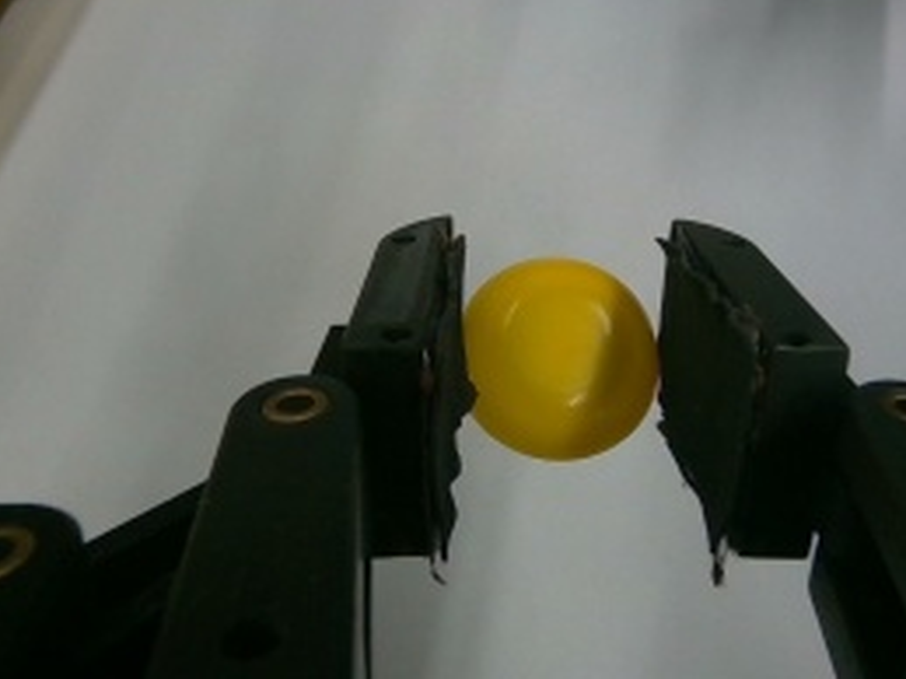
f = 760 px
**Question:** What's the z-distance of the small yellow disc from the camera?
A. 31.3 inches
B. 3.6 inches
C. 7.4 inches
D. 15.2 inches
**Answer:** B.

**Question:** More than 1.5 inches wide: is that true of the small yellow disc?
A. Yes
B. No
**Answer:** B.

